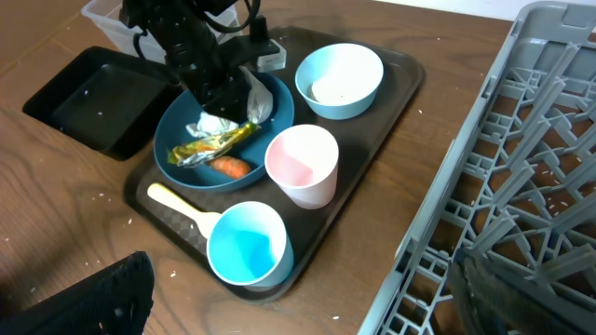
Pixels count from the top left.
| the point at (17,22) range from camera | 31.9 inches |
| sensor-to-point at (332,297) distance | 12.4 inches |
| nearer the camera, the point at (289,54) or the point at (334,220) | The point at (334,220) |
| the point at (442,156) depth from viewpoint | 14.6 inches |
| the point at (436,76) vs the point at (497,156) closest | The point at (497,156) |
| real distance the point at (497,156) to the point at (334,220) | 7.8 inches |
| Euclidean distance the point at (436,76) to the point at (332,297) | 13.3 inches |
